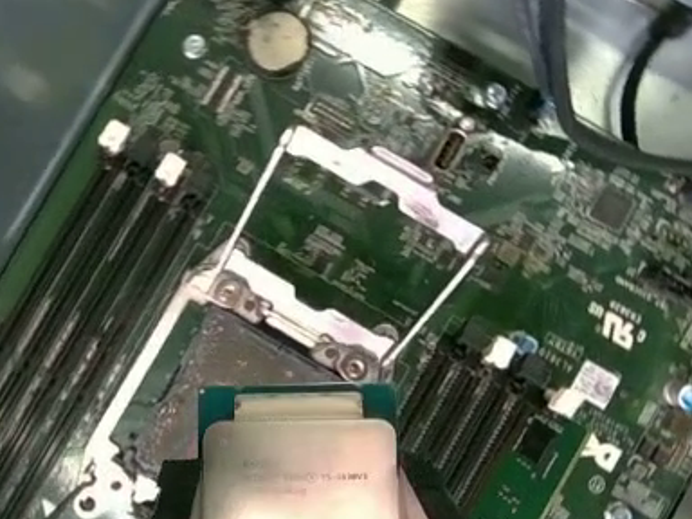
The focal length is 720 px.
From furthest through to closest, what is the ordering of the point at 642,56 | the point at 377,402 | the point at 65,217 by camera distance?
the point at 642,56, the point at 65,217, the point at 377,402

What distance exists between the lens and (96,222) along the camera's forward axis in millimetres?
225

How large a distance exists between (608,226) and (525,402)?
0.210ft

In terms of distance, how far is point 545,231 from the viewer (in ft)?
0.797

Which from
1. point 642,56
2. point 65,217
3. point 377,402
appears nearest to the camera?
point 377,402

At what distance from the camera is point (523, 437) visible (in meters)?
0.231

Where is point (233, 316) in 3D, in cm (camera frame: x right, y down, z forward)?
(-3.6, 1.8, 22.8)

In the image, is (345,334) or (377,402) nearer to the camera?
(377,402)

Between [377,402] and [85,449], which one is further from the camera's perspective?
[85,449]

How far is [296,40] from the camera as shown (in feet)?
0.748

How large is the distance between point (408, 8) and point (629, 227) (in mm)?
106

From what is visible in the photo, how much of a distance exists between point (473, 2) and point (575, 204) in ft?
0.261

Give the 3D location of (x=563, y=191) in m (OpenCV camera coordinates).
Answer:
(0.071, -0.023, 0.244)

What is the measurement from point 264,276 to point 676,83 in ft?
0.523

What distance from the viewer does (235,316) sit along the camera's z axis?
229 mm

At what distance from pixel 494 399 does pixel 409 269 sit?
48 millimetres

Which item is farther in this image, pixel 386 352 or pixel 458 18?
pixel 458 18

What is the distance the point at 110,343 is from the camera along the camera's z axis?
0.223m

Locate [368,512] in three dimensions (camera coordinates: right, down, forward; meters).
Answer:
(0.004, 0.053, 0.156)

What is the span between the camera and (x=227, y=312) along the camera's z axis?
229mm

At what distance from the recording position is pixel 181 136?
230mm

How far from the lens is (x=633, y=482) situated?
0.807 feet

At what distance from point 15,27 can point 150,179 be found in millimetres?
86
